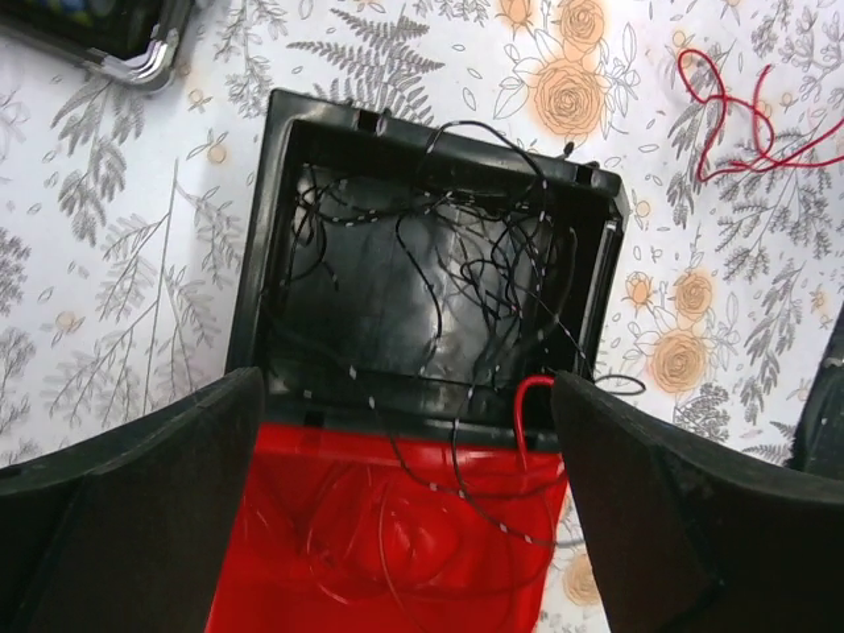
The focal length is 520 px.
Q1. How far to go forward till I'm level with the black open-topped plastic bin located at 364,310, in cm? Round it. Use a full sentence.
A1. In the pointing direction, the distance still to close between the jaws and the black open-topped plastic bin located at 364,310 is 9 cm.

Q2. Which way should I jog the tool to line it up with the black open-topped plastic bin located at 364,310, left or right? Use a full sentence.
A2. In the photo, the black open-topped plastic bin located at 364,310 is found to the left of the gripper.

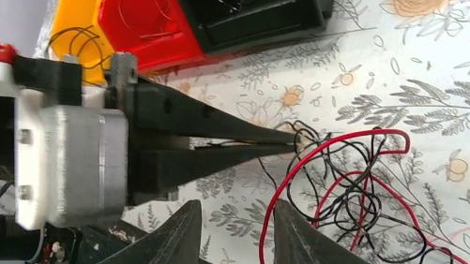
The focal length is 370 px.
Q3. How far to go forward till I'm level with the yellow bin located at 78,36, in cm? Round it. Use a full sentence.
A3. In the pointing direction, the distance still to close between the jaws and the yellow bin is 35 cm.

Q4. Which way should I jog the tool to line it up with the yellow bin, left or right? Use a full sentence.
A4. In the photo, the yellow bin is found to the left of the gripper.

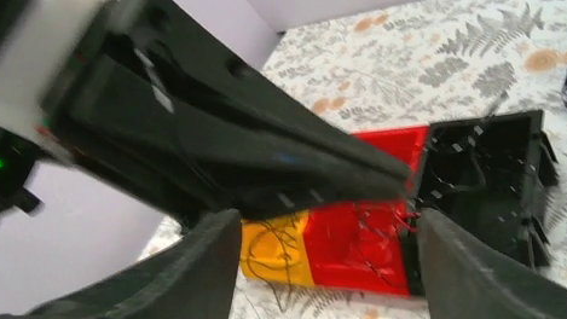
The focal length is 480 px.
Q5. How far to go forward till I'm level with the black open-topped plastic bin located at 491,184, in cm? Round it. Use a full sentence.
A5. In the pointing direction, the distance still to close between the jaws and the black open-topped plastic bin located at 491,184 is 23 cm.

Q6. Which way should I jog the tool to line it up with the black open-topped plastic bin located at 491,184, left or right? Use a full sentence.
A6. In the photo, the black open-topped plastic bin located at 491,184 is found to the right of the gripper.

